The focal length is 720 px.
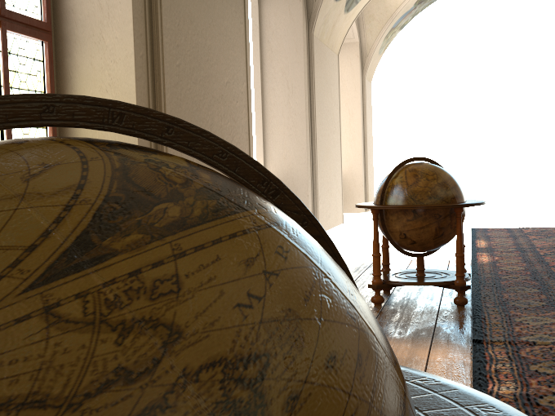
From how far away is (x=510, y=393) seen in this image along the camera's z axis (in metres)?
4.20

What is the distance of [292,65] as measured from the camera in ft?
48.5

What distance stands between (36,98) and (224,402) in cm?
48

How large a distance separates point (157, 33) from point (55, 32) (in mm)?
1042

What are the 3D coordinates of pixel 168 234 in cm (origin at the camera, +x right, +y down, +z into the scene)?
(-10, 2, 67)

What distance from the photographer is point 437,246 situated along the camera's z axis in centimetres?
721

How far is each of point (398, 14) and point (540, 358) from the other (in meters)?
18.3

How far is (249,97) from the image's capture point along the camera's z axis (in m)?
10.6

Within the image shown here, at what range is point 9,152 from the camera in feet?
2.48

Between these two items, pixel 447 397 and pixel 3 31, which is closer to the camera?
pixel 447 397

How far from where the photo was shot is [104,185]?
70cm

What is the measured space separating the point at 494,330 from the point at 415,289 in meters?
2.25

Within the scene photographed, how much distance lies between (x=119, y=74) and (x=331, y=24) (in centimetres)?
1002

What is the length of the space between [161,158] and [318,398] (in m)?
0.33

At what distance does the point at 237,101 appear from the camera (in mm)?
10087

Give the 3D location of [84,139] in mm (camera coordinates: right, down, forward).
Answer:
(-225, -80, 836)

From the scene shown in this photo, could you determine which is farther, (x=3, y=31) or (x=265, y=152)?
(x=265, y=152)

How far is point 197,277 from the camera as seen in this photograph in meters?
0.64

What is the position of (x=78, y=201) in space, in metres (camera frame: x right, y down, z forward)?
(-0.19, -0.01, 0.67)

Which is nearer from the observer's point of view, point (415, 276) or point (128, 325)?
point (128, 325)

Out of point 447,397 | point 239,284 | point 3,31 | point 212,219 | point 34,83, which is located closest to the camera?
point 239,284

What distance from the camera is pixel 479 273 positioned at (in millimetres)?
8863

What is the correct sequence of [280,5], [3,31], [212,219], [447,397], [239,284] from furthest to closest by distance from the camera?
1. [280,5]
2. [3,31]
3. [447,397]
4. [212,219]
5. [239,284]
